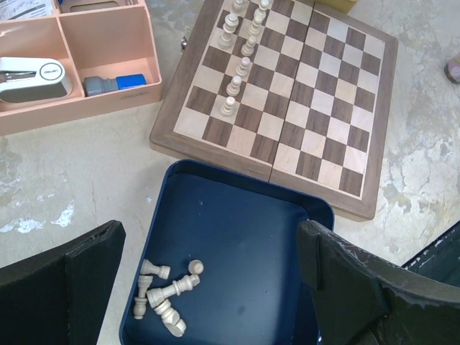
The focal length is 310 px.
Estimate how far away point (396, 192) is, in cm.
42.5
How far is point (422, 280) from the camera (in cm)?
7.9
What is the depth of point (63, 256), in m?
0.095
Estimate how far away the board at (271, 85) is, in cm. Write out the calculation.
Real size ~ 28.4 cm
Edge pixels: (183, 55), (386, 126)
Apparent size = sqrt((386 - 183)**2 + (126 - 55)**2) = 215 px
Distance = focal length * real size / apparent size = 310 * 28.4 / 215 = 40.9 cm
